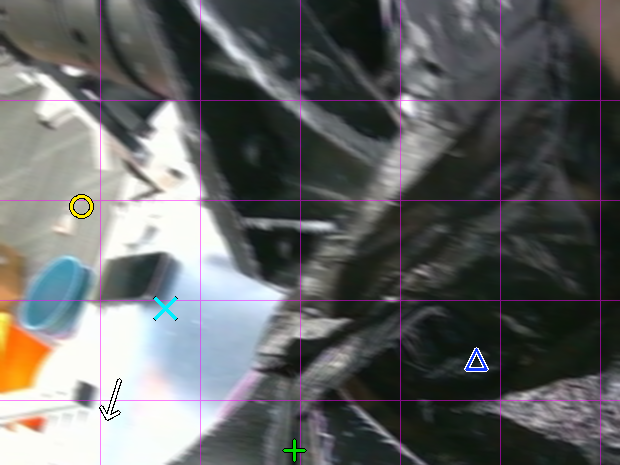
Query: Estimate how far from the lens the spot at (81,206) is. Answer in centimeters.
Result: 292.0 cm.
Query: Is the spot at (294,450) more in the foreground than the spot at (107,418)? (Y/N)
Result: Y.
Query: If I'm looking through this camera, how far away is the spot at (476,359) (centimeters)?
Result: 15.6 cm.
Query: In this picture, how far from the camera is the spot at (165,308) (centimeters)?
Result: 82.9 cm.
